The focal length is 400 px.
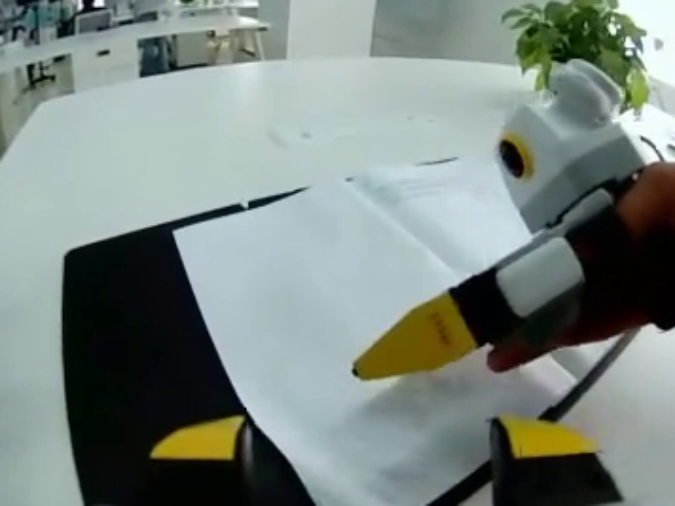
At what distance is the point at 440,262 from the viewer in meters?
0.32

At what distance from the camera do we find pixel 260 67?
933 millimetres

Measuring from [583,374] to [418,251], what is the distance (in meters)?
0.17

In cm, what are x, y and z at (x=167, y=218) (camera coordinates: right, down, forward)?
(-16.5, -3.2, 36.3)

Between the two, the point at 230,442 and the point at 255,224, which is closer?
the point at 230,442

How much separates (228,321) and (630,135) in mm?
270

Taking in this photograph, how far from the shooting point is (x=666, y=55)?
1.54 m

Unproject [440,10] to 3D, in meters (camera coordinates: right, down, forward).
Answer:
(0.803, -1.973, 2.738)

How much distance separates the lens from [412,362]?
0.16 metres

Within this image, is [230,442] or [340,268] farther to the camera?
[340,268]

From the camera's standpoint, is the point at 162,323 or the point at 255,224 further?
the point at 255,224

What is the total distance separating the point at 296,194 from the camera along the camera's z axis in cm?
39.7

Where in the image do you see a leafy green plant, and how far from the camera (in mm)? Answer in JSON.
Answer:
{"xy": [581, 33], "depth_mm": 689}

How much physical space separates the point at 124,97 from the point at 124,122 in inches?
7.30

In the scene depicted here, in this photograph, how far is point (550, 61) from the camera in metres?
0.73

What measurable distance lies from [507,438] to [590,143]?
14.5 cm

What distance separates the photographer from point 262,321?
0.27 meters

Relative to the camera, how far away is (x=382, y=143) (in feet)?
1.77
